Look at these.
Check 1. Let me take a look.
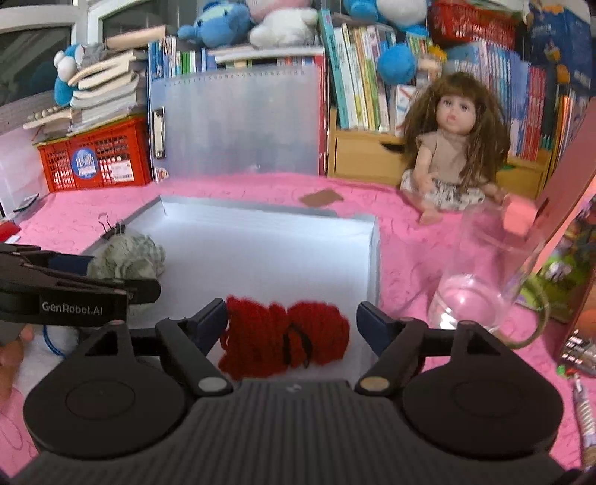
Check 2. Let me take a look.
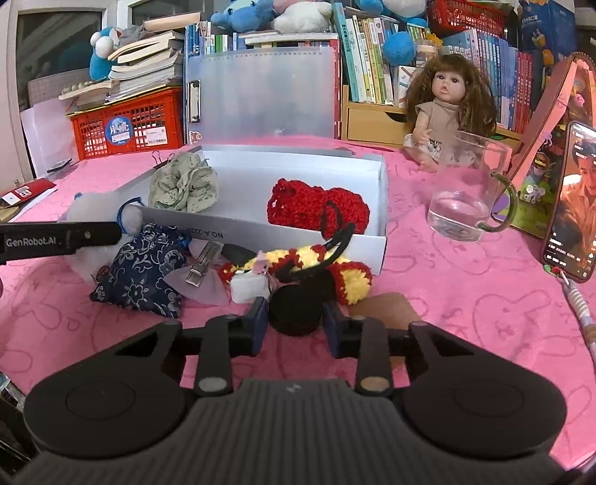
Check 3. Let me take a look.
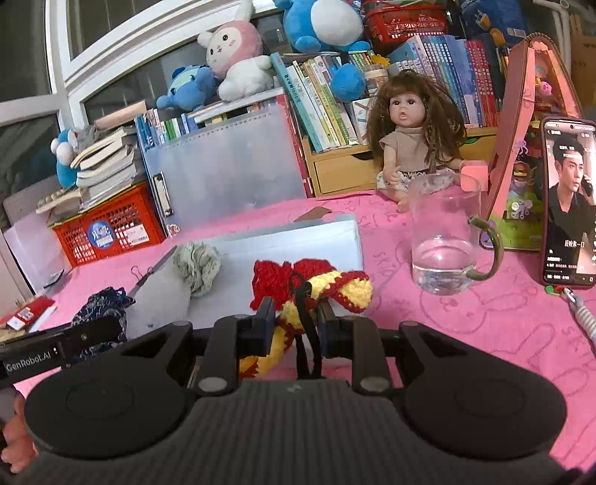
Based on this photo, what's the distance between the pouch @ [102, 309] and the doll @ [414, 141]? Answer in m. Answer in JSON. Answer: {"estimate_m": 0.51}
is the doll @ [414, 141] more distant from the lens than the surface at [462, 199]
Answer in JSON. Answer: {"estimate": true}
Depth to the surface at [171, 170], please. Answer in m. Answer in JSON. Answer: {"estimate_m": 0.55}
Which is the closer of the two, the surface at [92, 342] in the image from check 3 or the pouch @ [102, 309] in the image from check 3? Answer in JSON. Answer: {"estimate": "surface at [92, 342] in the image from check 3"}
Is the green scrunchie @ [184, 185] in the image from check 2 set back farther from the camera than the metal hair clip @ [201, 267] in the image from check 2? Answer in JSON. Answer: {"estimate": true}
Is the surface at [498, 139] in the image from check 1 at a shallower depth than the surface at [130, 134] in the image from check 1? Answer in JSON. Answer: {"estimate": true}
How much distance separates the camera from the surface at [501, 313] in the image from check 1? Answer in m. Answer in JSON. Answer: {"estimate_m": 0.17}
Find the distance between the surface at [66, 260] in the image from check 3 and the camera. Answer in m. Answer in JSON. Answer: {"estimate_m": 0.63}
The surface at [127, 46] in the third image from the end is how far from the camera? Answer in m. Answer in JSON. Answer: {"estimate_m": 0.40}
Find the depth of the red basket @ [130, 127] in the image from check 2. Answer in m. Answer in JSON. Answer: {"estimate_m": 0.57}
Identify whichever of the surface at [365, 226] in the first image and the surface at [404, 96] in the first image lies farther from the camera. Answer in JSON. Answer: {"estimate": "surface at [404, 96] in the first image"}
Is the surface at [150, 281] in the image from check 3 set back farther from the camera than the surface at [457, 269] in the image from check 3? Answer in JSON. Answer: {"estimate": true}
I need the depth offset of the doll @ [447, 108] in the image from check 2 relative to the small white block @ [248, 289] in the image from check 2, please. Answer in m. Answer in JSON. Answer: {"estimate_m": 0.25}
